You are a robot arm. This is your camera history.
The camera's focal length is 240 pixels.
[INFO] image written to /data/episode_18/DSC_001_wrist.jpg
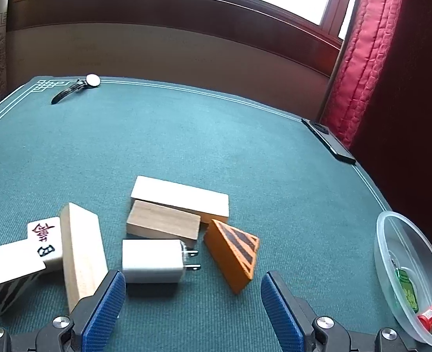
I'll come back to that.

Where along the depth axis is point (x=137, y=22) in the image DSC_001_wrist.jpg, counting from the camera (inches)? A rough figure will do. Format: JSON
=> {"answer_in": 22}
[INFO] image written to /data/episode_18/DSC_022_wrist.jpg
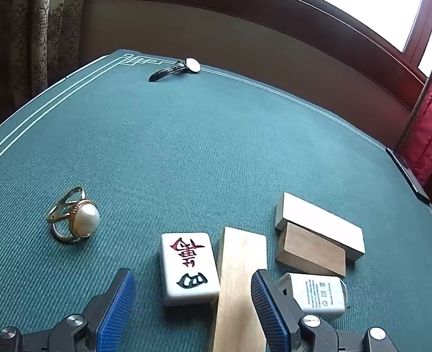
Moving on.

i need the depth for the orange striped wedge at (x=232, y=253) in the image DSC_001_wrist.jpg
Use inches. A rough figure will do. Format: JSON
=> {"answer_in": 7}
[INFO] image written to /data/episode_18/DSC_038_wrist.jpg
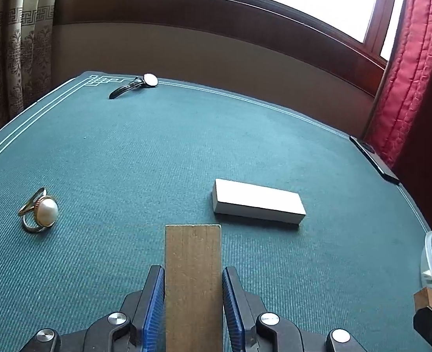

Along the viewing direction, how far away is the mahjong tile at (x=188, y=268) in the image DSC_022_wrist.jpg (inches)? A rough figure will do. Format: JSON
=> {"answer_in": 5}
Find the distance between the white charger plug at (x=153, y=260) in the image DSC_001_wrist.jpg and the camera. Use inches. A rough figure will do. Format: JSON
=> {"answer_in": 6}
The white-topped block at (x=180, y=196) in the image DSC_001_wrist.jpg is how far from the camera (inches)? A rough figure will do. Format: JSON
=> {"answer_in": 9}
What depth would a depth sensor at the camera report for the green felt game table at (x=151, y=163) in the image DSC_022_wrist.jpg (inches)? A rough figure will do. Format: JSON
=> {"answer_in": 8}
